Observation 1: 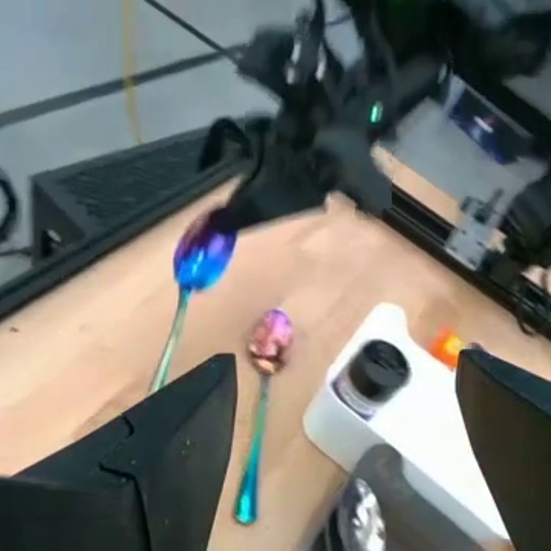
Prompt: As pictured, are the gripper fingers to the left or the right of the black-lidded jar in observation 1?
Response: left

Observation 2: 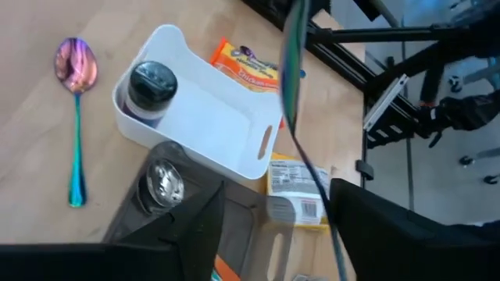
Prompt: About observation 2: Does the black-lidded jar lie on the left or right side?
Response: left

